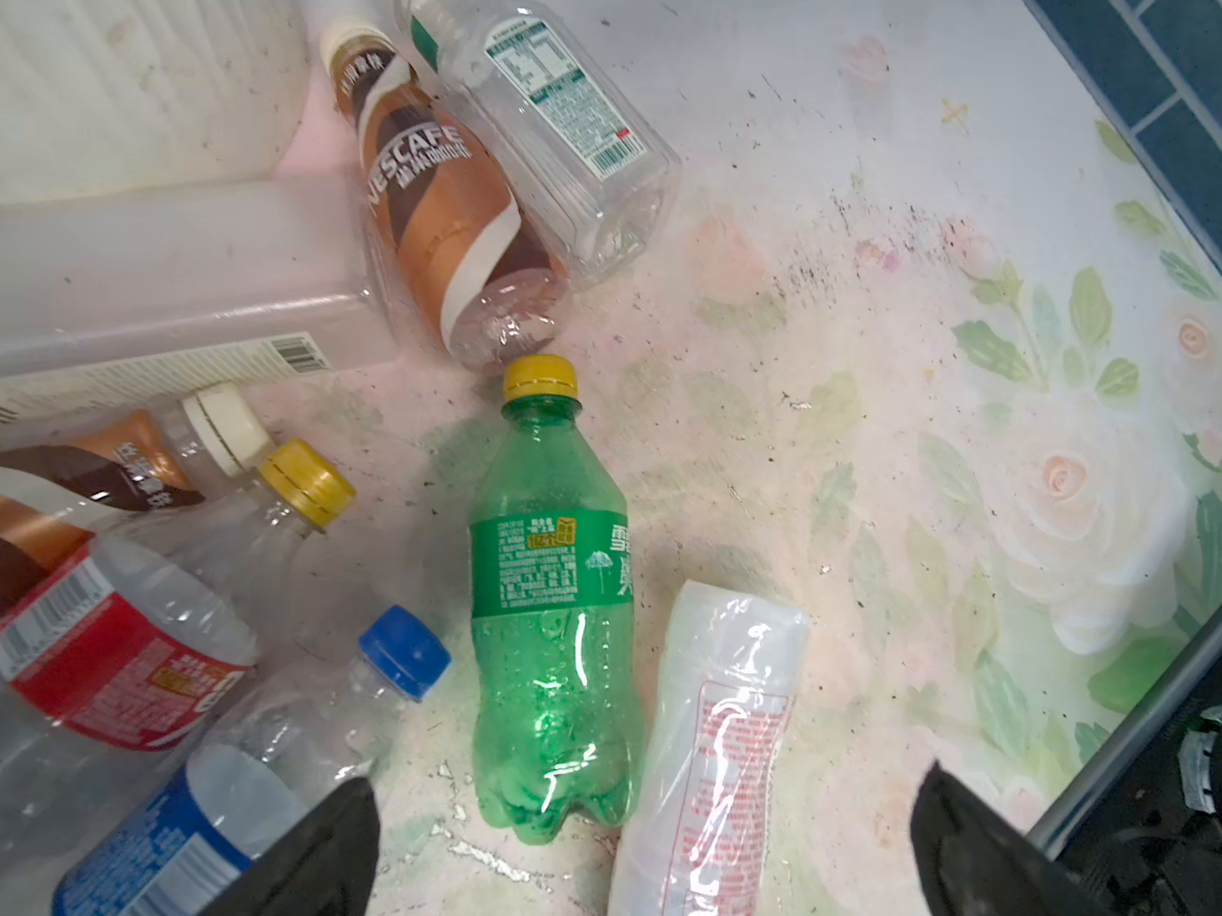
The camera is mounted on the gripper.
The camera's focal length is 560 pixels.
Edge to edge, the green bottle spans 6 centimetres.
